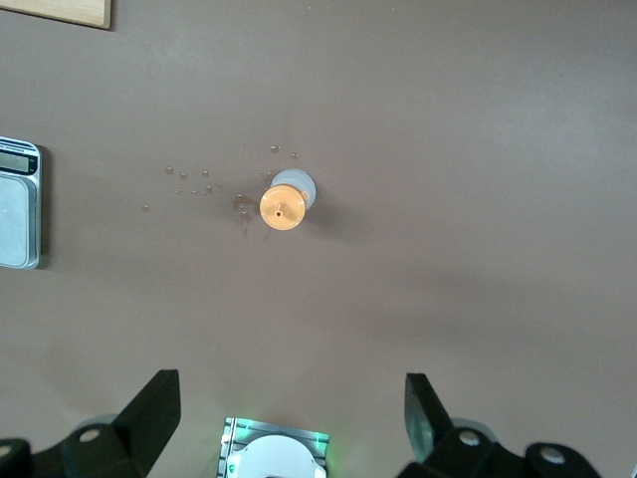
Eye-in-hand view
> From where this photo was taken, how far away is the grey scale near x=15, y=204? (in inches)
Around 22.9 inches.
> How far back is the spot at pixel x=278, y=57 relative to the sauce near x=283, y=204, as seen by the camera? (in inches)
Around 4.4 inches.
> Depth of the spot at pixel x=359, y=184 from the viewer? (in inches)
Around 23.6 inches.
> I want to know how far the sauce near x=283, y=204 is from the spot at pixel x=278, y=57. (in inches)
Around 9.9 inches.
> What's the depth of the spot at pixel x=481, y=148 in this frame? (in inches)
Around 23.0 inches.
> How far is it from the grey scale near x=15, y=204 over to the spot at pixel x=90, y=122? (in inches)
Around 6.6 inches.
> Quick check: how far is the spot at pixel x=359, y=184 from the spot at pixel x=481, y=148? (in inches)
Around 7.5 inches.
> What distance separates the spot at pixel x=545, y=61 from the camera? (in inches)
Around 21.7 inches.
